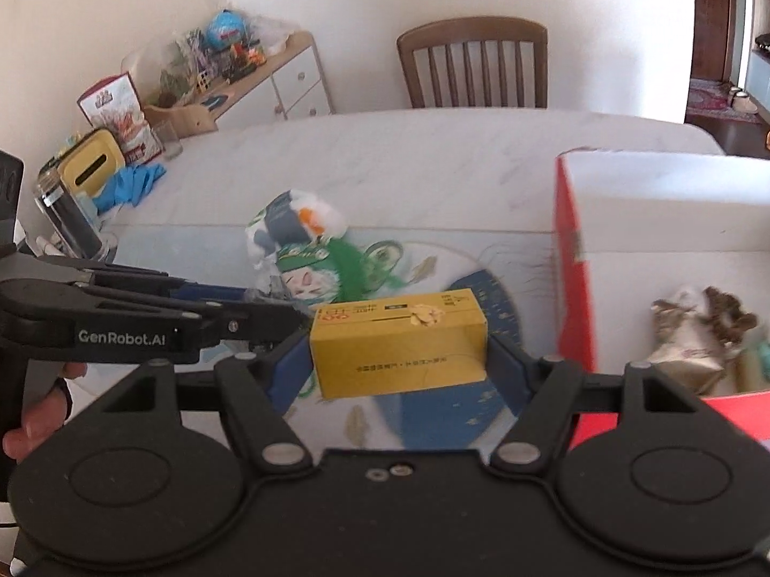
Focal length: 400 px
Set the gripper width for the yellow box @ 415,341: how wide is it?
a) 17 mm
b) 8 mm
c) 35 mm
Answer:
c
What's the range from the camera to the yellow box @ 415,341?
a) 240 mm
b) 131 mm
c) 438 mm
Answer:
b
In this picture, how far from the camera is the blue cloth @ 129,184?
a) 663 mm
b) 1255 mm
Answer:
a
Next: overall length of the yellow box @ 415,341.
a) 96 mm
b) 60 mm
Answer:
b
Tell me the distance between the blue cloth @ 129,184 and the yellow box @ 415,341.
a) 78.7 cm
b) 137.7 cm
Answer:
a
